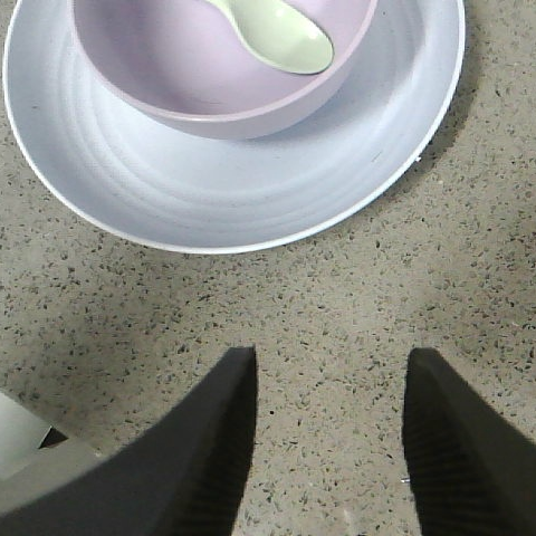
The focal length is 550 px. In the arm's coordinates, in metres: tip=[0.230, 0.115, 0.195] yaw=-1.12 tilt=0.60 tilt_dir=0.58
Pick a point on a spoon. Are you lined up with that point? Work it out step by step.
Spoon: pixel (274, 30)
Spot straight below the gripper: (354, 386)
Offset right in the picture ≈ -0.040 m
Offset up in the picture ≈ 0.169 m
Picture right, in the arm's axes = (cos(yaw), sin(yaw)) = (cos(-1.12), sin(-1.12)) = (0.436, -0.900)
Picture up, in the arm's axes = (-sin(yaw), cos(yaw)) = (0.900, 0.436)
Move = offset right × picture right + offset up × picture up = -0.040 × (0.436, -0.900) + 0.169 × (0.900, 0.436) = (0.135, 0.110) m
New position = tip + move = (0.230, 0.115) + (0.135, 0.110) = (0.365, 0.225) m
Distance to move = √(0.135² + 0.110²) = 0.174 m
Lined up (within 0.02 m)? 0.174 ≥ 0.02, so no
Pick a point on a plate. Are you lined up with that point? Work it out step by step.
Plate: pixel (168, 189)
Spot straight below the gripper: (354, 386)
Offset right in the picture ≈ -0.089 m
Offset up in the picture ≈ 0.090 m
Picture right, in the arm's axes = (cos(yaw), sin(yaw)) = (cos(-1.12), sin(-1.12)) = (0.436, -0.900)
Picture up, in the arm's axes = (-sin(yaw), cos(yaw)) = (0.900, 0.436)
Move = offset right × picture right + offset up × picture up = -0.089 × (0.436, -0.900) + 0.090 × (0.900, 0.436) = (0.042, 0.119) m
New position = tip + move = (0.230, 0.115) + (0.042, 0.119) = (0.272, 0.234) m
Distance to move = √(0.042² + 0.119²) = 0.126 m
Lined up (within 0.02 m)? 0.126 ≥ 0.02, so no
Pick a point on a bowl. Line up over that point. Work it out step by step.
Bowl: pixel (172, 58)
Spot straight below the gripper: (354, 386)
Offset right in the picture ≈ -0.092 m
Offset up in the picture ≈ 0.159 m
Picture right, in the arm's axes = (cos(yaw), sin(yaw)) = (cos(-1.12), sin(-1.12)) = (0.436, -0.900)
Picture up, in the arm's axes = (-sin(yaw), cos(yaw)) = (0.900, 0.436)
Move = offset right × picture right + offset up × picture up = -0.092 × (0.436, -0.900) + 0.159 × (0.900, 0.436) = (0.103, 0.152) m
New position = tip + move = (0.230, 0.115) + (0.103, 0.152) = (0.333, 0.267) m
Distance to move = √(0.103² + 0.152²) = 0.184 m
Lined up before moving (within 0.02 m)? 0.184 ≥ 0.02, so no
